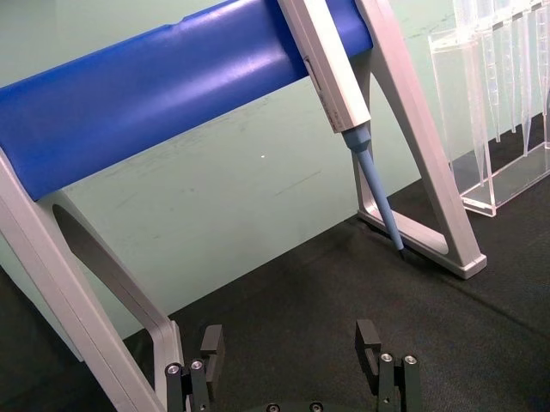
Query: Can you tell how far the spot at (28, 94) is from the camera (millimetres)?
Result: About 208 mm from the camera.
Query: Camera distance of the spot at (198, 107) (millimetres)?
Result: 234 mm from the camera.
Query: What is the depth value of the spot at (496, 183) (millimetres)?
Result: Approximately 380 mm.
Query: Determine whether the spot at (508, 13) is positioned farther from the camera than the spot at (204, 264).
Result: no
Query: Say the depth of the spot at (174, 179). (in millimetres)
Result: I'd say 662 mm.
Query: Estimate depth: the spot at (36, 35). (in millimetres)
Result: 523 mm or so.
